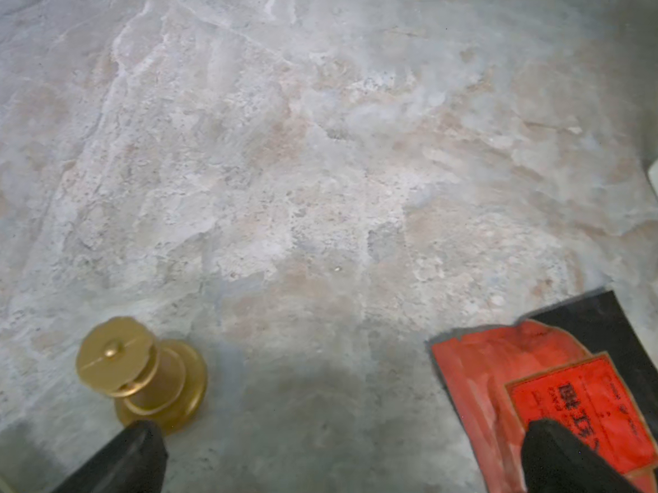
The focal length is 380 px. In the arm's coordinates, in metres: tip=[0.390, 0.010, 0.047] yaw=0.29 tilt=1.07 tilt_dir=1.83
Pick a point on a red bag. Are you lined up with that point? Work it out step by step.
Red bag: pixel (568, 389)
Spot straight below the gripper: (337, 454)
Gap right in the picture ≈ 0.086 m
Gap up in the picture ≈ 0.019 m
Picture right, in the arm's axes = (cos(yaw), sin(yaw)) = (cos(0.29), sin(0.29)) = (0.958, 0.286)
Picture up, in the arm's axes = (-sin(yaw), cos(yaw)) = (-0.286, 0.958)
Move = gap right × picture right + gap up × picture up = 0.086 × (0.958, 0.286) + 0.019 × (-0.286, 0.958) = (0.077, 0.043) m
Goal = tip + move = (0.390, 0.010) + (0.077, 0.043) = (0.467, 0.053) m
Length of the move = √(0.077² + 0.043²) = 0.088 m
Lined up (within 0.02 m)? 0.088 ≥ 0.02, so no
